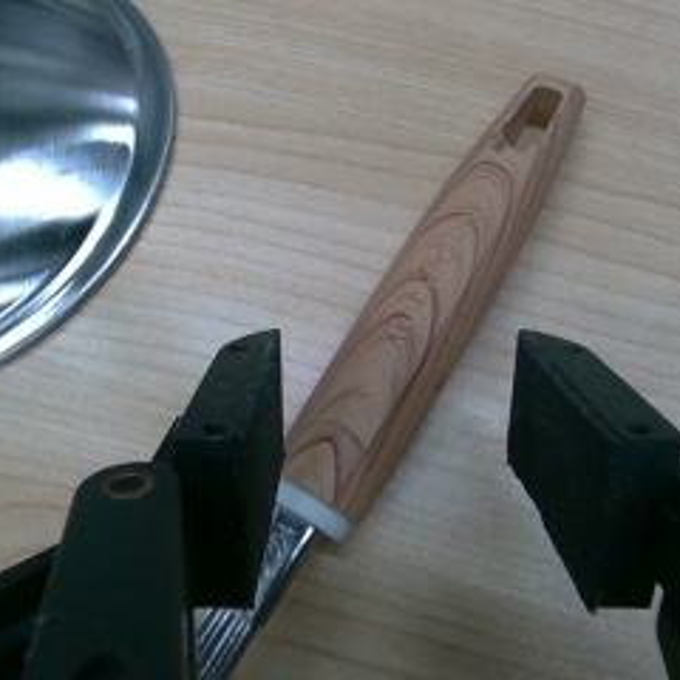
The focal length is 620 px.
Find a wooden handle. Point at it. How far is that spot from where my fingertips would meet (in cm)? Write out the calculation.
Where the fingertips would meet: at (395, 387), depth ≈ 11.2 cm
Wooden handle: at (443, 304), depth ≈ 12.6 cm
Forward = object depth - fingertip depth = 12.6 - 11.2 = 1.4 cm
Right of the fingertips ≈ 1.1 cm
Down from the fingertips ≈ -1.6 cm
Straight-line distance = √(forward² + right² + down²) = √(1.4² + 1.1² + (-1.6)²) = 2.4 cm
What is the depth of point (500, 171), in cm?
13.9
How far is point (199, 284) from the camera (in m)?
0.151
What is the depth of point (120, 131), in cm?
16.1
